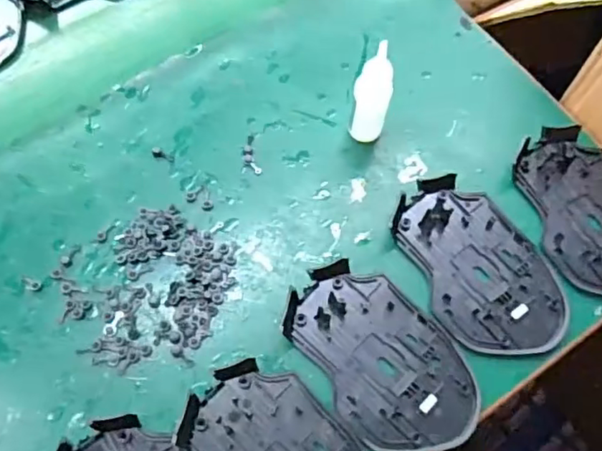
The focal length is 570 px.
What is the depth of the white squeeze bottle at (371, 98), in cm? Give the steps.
Opposite edges: (385, 40), (359, 143)
True span ≈ 6.3 cm
Span in pixels = √((385 − 359)² + (143 − 40)²) = 106 px
Depth = focal length × true span ÷ span in pixels = 570 × 6.3 ÷ 106 = 33.9 cm
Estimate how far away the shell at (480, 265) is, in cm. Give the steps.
Opposite edges: (401, 195), (551, 350)
True span ≈ 12.6 cm
Span in pixels = √((551 − 401)² + (350 − 195)²) = 216 px
Depth = focal length × true span ÷ span in pixels = 570 × 12.6 ÷ 216 = 33.2 cm
